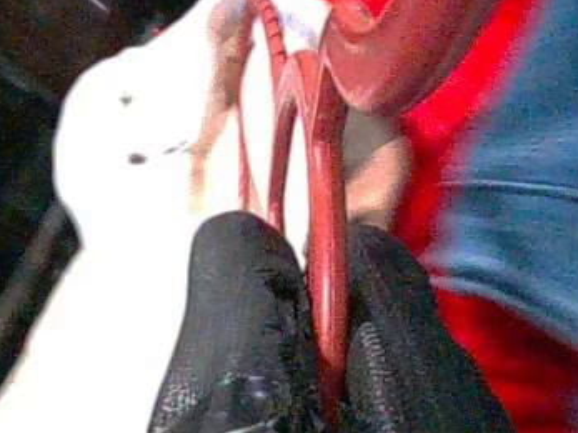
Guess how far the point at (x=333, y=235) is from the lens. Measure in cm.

The point at (x=333, y=235) has a depth from the camera of 8.0 cm.

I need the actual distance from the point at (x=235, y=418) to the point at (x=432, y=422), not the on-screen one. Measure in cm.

The straight-line distance between the point at (x=235, y=418) and the point at (x=432, y=422) is 1.8 cm.

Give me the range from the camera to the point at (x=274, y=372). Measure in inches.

Looking through the camera, the point at (x=274, y=372) is about 2.5 in away.

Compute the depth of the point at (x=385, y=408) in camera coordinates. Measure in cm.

The estimated depth of the point at (x=385, y=408) from the camera is 6.4 cm.

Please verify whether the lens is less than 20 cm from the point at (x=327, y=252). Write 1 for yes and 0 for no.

1

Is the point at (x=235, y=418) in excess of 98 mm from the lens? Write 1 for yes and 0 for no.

0

